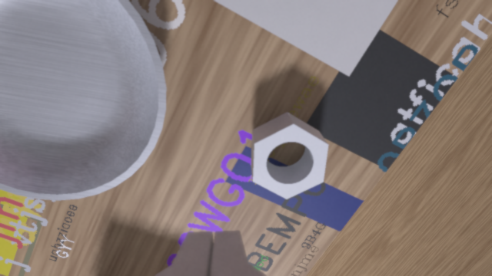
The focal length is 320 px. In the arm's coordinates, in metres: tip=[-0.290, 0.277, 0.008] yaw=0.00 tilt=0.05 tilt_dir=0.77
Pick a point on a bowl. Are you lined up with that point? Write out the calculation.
Bowl: pixel (76, 96)
Spot straight below the gripper: (223, 144)
Gap right in the picture ≈ -0.062 m
Gap up in the picture ≈ 0.027 m
Picture right, in the arm's axes = (cos(yaw), sin(yaw)) = (cos(0.00), sin(0.00)) = (1.000, 0.000)
Picture up, in the arm's axes = (-sin(yaw), cos(yaw)) = (0.000, 1.000)
Move = gap right × picture right + gap up × picture up = -0.062 × (1.000, 0.000) + 0.027 × (0.000, 1.000) = (-0.062, 0.027) m
New position = tip + move = (-0.290, 0.277) + (-0.062, 0.027) = (-0.352, 0.304) m
Distance to move = √((-0.062)² + 0.027²) = 0.068 m
Lined up (within 0.02 m)? 0.068 ≥ 0.02, so no
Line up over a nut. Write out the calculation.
Nut: pixel (297, 172)
Spot straight below the gripper: (223, 144)
Gap right in the picture ≈ 0.035 m
Gap up in the picture ≈ -0.013 m
Picture right, in the arm's axes = (cos(yaw), sin(yaw)) = (cos(0.00), sin(0.00)) = (1.000, 0.000)
Picture up, in the arm's axes = (-sin(yaw), cos(yaw)) = (0.000, 1.000)
Move = gap right × picture right + gap up × picture up = 0.035 × (1.000, 0.000) + (-0.013) × (0.000, 1.000) = (0.035, -0.013) m
New position = tip + move = (-0.290, 0.277) + (0.035, -0.013) = (-0.255, 0.264) m
Distance to move = √(0.035² + (-0.013)²) = 0.037 m
Lined up already (within 0.02 m)? 0.037 ≥ 0.02, so no
